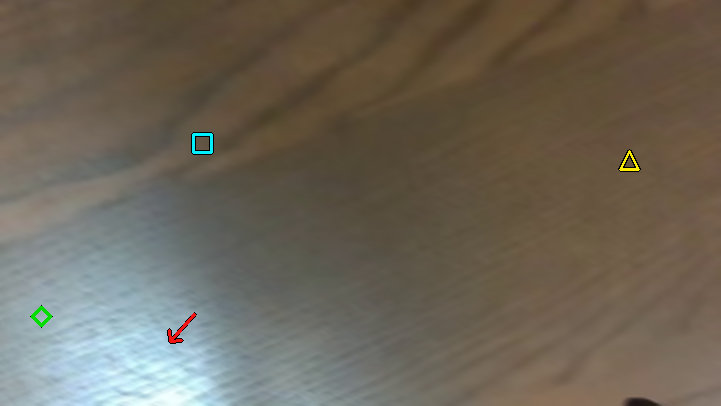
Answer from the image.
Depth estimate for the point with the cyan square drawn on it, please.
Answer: The depth is 25.9 centimeters.
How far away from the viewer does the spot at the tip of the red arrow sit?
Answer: 27.7 centimeters, roughly.
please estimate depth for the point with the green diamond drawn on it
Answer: Depth: 25.6 centimeters.
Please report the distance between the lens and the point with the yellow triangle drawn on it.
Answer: Around 32.6 centimeters.
